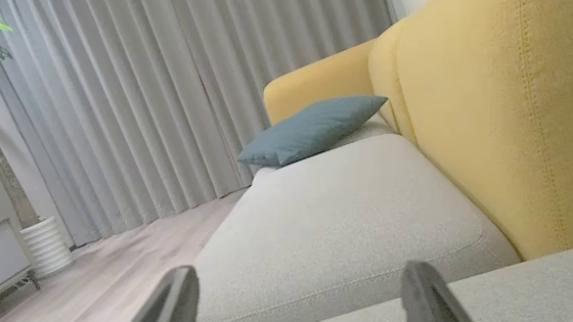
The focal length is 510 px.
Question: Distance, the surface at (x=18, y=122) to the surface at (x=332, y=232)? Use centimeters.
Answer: Just about 400.3 centimeters.

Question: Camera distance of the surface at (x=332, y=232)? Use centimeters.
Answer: Roughly 78.0 centimeters from the viewpoint.

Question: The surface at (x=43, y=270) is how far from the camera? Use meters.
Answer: Roughly 3.344 meters from the viewpoint.

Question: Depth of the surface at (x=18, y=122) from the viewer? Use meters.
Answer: 4.103 meters.

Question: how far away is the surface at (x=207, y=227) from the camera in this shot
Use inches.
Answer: Its depth is about 122.1 inches.

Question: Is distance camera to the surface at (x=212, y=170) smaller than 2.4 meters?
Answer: No

